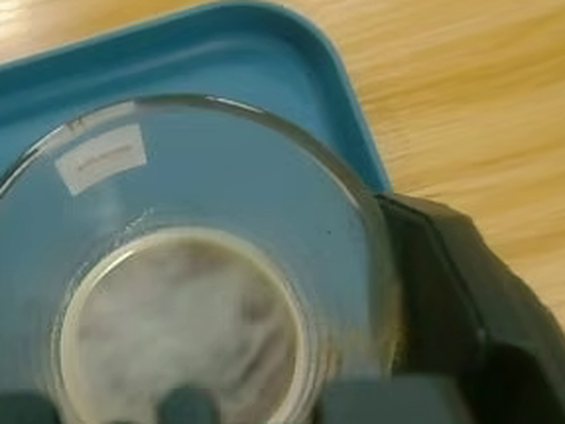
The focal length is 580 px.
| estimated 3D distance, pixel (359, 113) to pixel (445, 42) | 0.04 metres. |
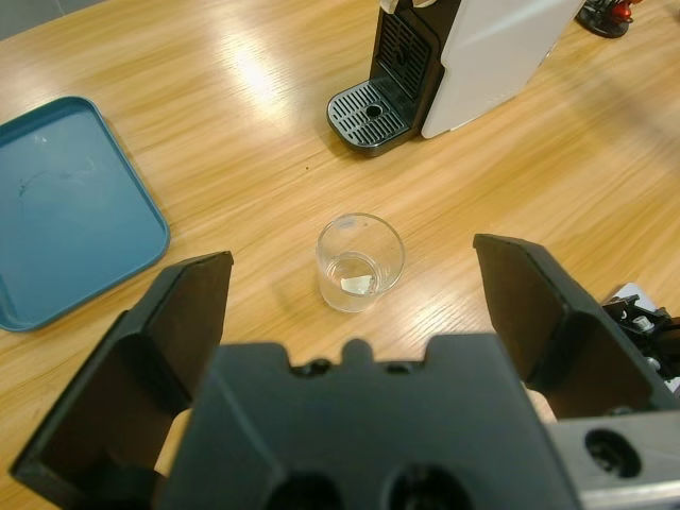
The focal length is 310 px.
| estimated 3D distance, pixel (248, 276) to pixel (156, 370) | 0.25 metres. |
